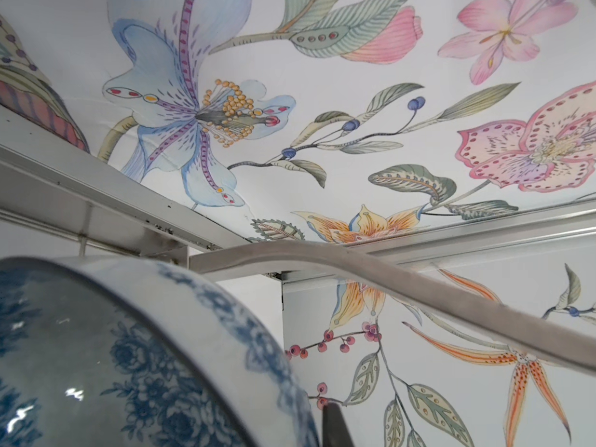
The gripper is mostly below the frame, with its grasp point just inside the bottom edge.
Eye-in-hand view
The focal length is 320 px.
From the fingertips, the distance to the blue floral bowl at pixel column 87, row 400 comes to 8 centimetres.
